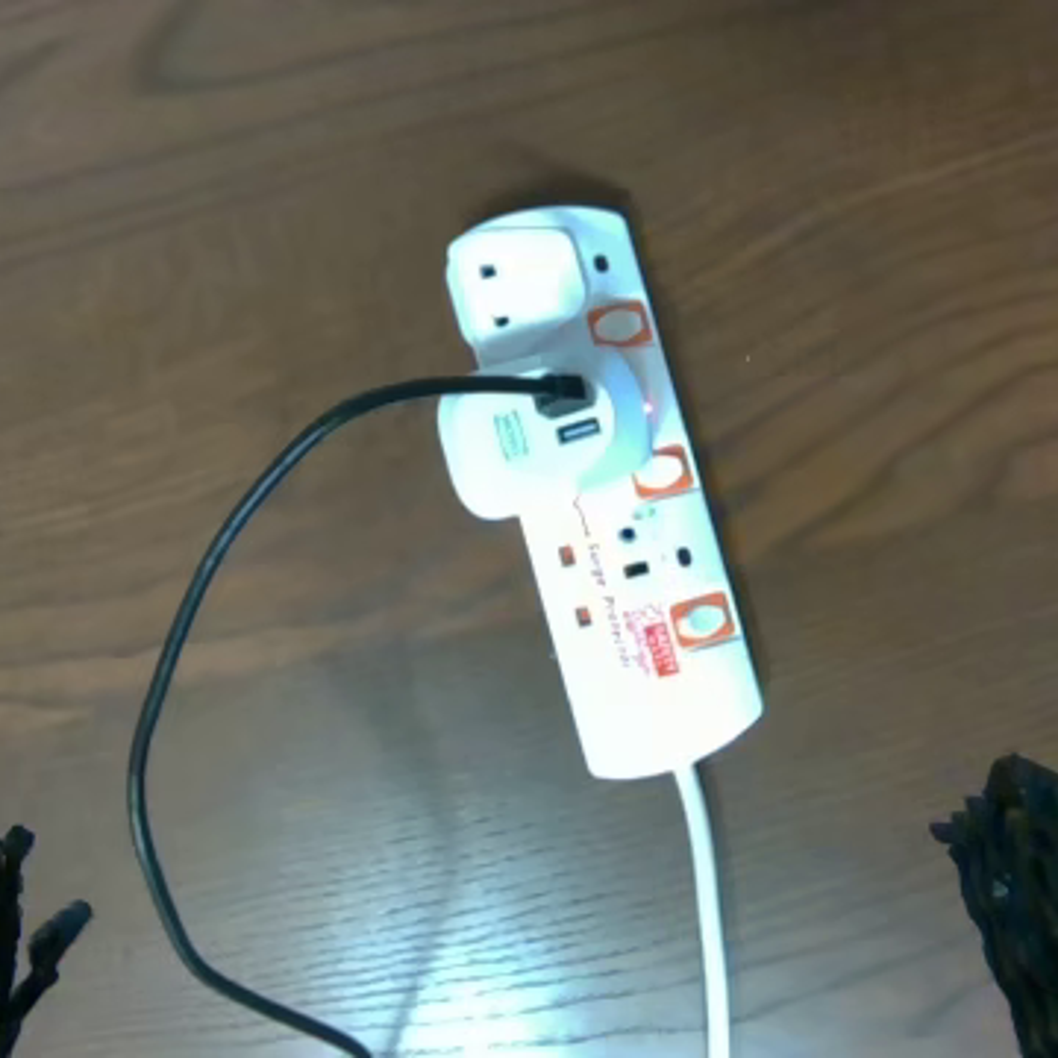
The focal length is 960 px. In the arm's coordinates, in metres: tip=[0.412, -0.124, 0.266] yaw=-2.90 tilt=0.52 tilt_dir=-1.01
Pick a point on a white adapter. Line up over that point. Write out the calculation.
White adapter: at (577, 468)
Spot straight below the gripper: (581, 665)
Error right in the image ~ 0.001 m
Error up in the image ~ 0.066 m
Image right, in the arm's axes = (cos(yaw), sin(yaw)) = (cos(-2.90), sin(-2.90)) = (-0.971, -0.239)
Image up, in the arm's axes = (-sin(yaw), cos(yaw)) = (0.239, -0.971)
Move = error right * image right + error up * image up = 0.001 * (-0.971, -0.239) + 0.066 * (0.239, -0.971) = (0.015, -0.064) m
New position = tip + move = (0.412, -0.124) + (0.015, -0.064) = (0.427, -0.188) m
Distance to move = sqrt(0.015**2 + (-0.064)**2) = 0.066 m
Lined up to begin with (within 0.02 m)? 0.066 >= 0.02, so no
